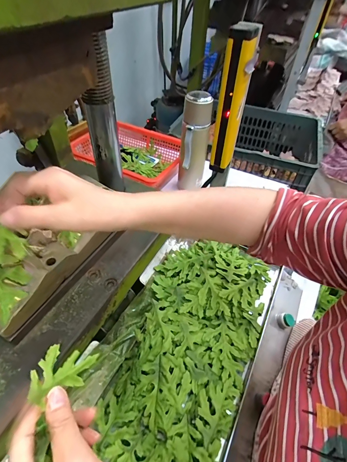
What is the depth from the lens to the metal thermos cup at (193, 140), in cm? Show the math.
Edges: (200, 90), (189, 190)
Physical span across the view ≈ 23.9 cm
Span in the image = √((200 − 189)² + (190 − 90)²) = 101 px
Focal length ≈ 260 px
Distance from the camera = focal length × physical span ÷ span in the image = 260 × 23.9 ÷ 101 = 61.5 cm
